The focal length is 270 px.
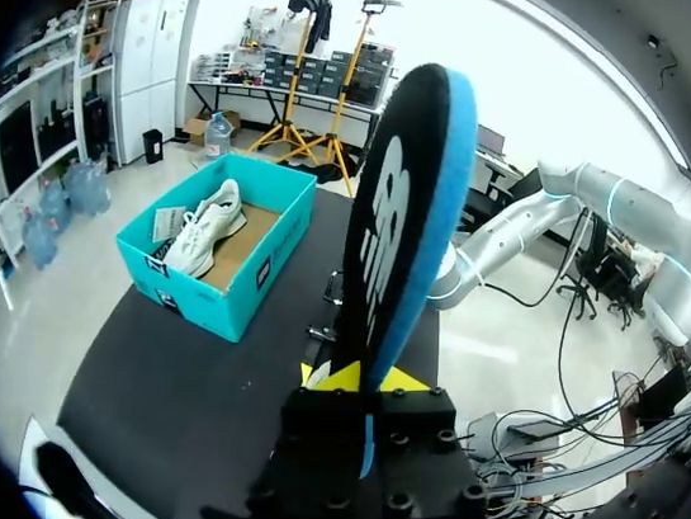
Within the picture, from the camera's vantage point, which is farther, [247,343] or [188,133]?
[188,133]

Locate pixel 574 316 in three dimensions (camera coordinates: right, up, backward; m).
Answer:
(2.390, -0.585, -1.984)

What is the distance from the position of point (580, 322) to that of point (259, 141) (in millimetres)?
3901

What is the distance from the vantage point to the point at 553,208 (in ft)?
1.42

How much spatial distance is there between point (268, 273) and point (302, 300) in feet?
0.32

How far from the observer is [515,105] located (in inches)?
87.95

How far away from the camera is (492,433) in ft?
2.54

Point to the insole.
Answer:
[411, 223]

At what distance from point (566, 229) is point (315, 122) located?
3.84 metres

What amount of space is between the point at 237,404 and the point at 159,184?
2506mm

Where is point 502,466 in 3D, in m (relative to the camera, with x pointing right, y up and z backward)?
(0.609, -0.827, -0.682)

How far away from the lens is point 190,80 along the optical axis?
2.42 m

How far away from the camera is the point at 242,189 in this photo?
2.353 feet

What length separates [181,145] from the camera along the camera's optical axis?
8.727ft

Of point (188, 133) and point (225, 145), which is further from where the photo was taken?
point (188, 133)

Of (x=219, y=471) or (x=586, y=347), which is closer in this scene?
(x=219, y=471)

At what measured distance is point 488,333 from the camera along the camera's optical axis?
1628mm

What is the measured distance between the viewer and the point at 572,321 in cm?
192.4
